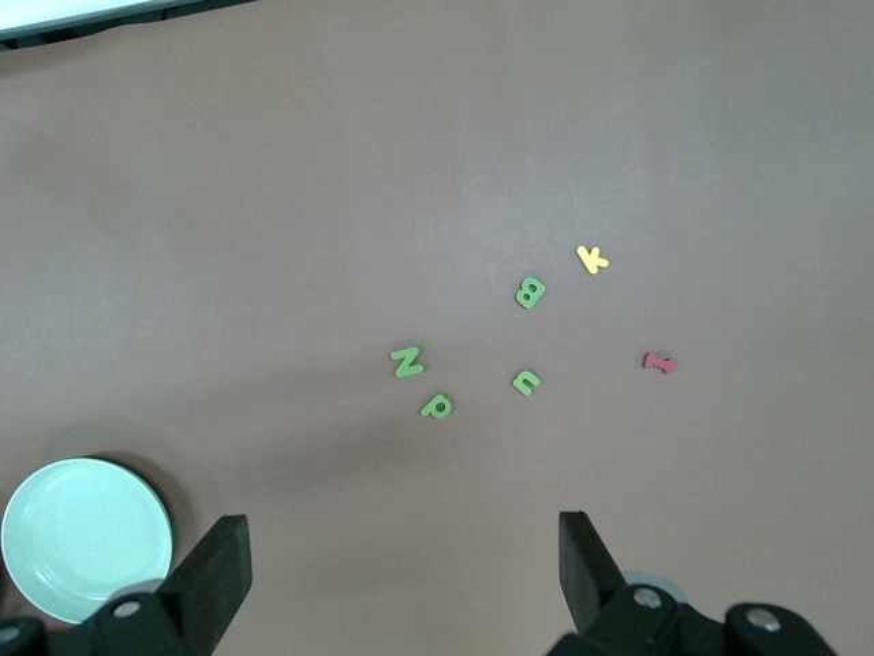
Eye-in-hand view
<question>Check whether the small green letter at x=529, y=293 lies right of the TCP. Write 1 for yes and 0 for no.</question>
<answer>1</answer>
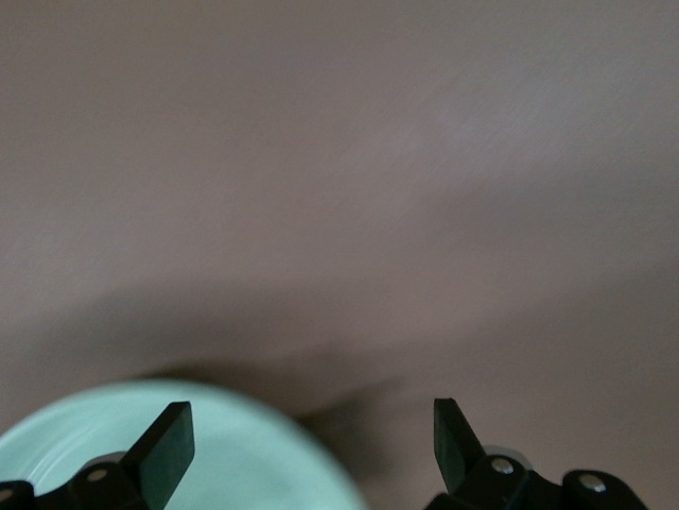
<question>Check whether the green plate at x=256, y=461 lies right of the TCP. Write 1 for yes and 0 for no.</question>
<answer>0</answer>
